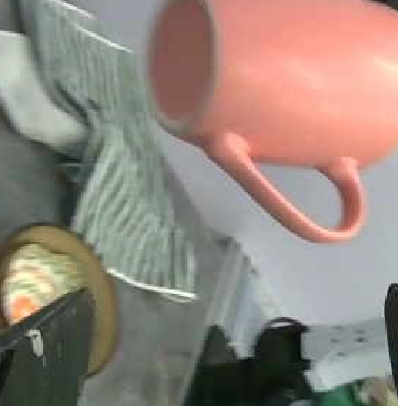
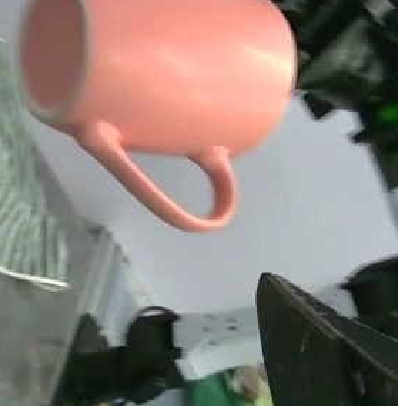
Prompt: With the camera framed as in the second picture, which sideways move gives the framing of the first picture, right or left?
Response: Left

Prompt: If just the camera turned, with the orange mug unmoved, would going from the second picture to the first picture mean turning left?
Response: Yes

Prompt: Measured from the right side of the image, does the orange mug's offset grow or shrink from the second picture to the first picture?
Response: Shrink

